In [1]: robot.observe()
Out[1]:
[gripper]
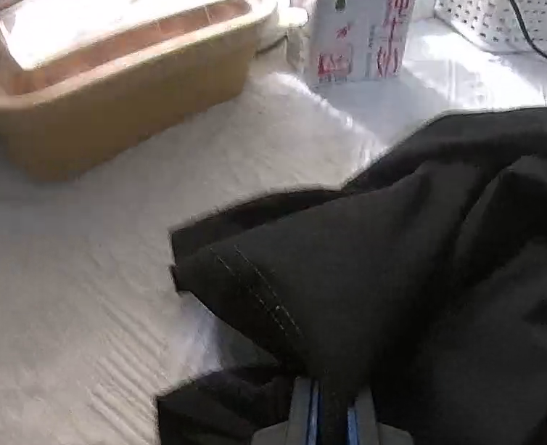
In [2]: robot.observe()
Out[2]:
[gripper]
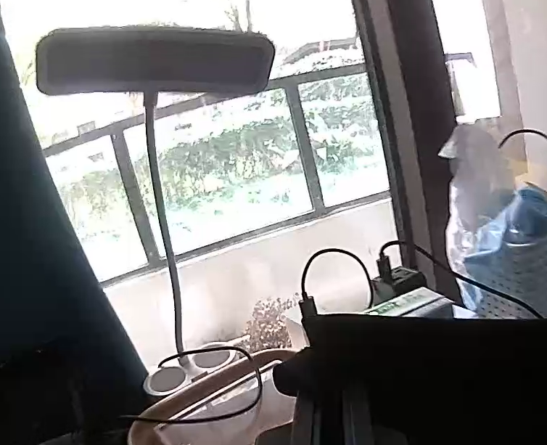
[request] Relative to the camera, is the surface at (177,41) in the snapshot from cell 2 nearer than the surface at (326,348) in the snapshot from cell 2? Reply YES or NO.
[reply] NO
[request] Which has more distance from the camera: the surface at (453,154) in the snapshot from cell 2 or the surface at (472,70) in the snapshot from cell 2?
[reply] It would be the surface at (472,70) in the snapshot from cell 2.
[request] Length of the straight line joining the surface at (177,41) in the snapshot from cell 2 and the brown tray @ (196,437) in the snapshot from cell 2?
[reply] 0.265 m or so.
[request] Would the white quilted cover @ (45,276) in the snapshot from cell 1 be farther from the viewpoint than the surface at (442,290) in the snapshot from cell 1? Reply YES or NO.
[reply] YES
